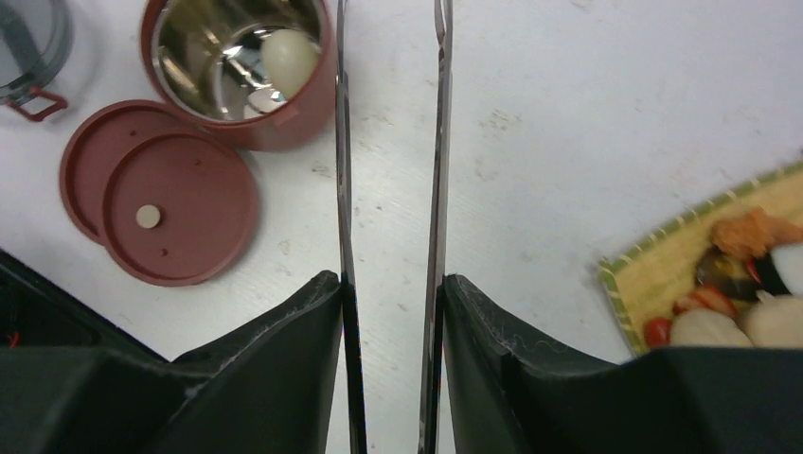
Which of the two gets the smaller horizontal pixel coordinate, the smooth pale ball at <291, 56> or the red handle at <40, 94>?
The red handle
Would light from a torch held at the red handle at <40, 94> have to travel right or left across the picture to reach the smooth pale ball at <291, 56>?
Right
